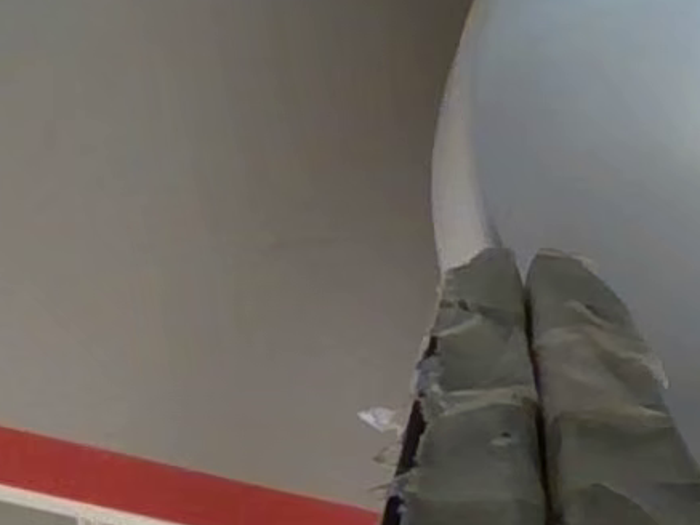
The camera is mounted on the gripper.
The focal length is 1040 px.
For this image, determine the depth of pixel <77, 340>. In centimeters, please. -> 18.3
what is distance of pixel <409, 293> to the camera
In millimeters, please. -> 198
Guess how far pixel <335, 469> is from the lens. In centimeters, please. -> 18.4
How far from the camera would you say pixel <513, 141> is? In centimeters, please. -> 17.7
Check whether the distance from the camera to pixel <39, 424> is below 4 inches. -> No.
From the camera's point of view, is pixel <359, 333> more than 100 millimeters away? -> Yes.
